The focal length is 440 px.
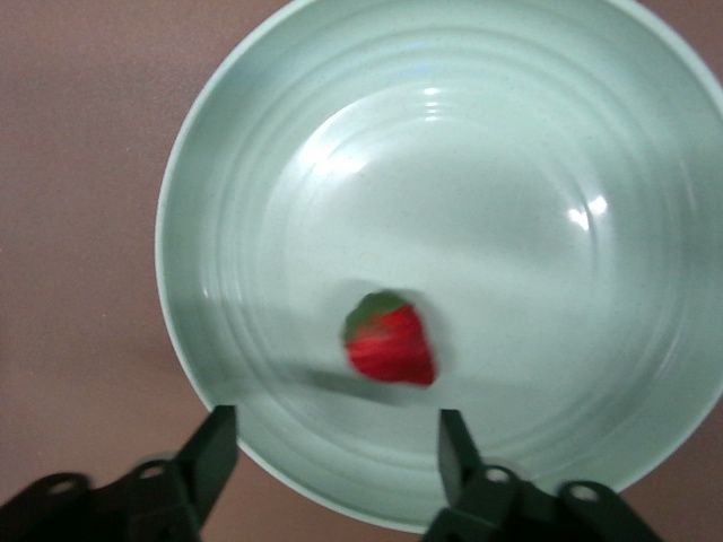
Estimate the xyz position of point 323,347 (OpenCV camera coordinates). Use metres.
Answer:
(-0.017, 0.029, 0.180)

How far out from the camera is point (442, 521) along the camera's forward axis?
86 mm

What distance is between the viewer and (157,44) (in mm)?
164

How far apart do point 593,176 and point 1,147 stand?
236 mm

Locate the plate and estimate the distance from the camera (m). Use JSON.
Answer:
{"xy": [282, 136], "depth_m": 0.157}

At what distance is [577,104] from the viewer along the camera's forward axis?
14.3cm

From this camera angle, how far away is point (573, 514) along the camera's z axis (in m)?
0.097

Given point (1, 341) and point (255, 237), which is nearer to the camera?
point (255, 237)

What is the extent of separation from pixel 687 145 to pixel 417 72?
8.8 centimetres

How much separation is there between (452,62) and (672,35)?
0.201 feet

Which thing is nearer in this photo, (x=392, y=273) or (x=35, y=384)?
(x=392, y=273)

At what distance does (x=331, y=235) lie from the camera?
16.9 cm

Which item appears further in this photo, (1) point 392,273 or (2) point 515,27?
(1) point 392,273

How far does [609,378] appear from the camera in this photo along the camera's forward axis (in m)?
0.162

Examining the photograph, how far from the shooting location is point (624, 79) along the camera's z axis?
0.134m

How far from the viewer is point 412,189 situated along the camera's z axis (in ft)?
0.527

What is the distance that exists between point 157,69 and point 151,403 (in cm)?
14.8

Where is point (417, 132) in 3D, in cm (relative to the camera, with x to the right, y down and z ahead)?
(1.9, -5.1, 15.6)
